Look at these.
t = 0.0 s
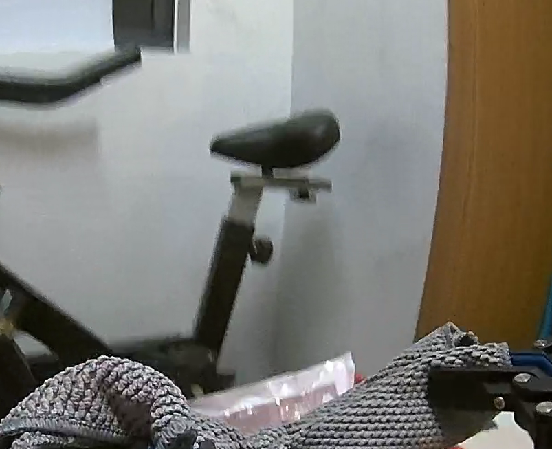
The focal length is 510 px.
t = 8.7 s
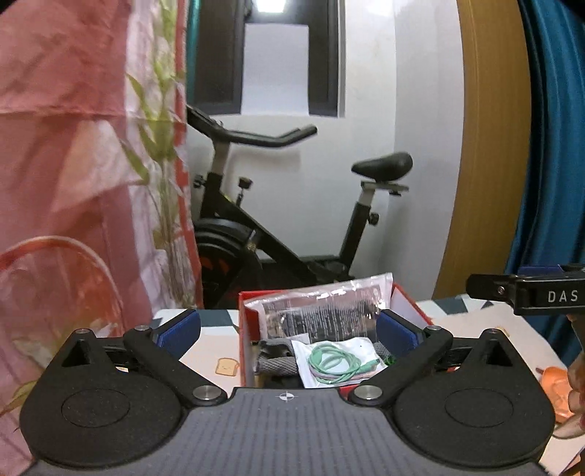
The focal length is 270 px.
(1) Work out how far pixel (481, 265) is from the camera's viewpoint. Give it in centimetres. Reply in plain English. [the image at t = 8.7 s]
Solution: Judging by eye, pixel (481, 265) is 78.7 cm from the camera.
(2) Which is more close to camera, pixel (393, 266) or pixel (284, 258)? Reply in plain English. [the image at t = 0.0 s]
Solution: Between pixel (284, 258) and pixel (393, 266), the nearer to the camera turns out to be pixel (393, 266).
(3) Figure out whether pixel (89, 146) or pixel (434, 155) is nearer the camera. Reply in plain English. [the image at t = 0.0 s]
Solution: Between pixel (434, 155) and pixel (89, 146), the one closer to the camera is pixel (434, 155).
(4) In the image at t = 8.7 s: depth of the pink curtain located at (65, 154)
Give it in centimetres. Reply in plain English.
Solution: The distance from the camera to the pink curtain located at (65, 154) is 27.1 cm.
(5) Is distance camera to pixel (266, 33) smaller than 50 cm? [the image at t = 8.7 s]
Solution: no
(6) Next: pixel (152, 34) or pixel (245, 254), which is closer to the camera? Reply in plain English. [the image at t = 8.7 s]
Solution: Comparing how far pixel (152, 34) and pixel (245, 254) are from the camera, the nearer is pixel (152, 34).
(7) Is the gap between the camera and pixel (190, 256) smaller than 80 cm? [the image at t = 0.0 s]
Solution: no
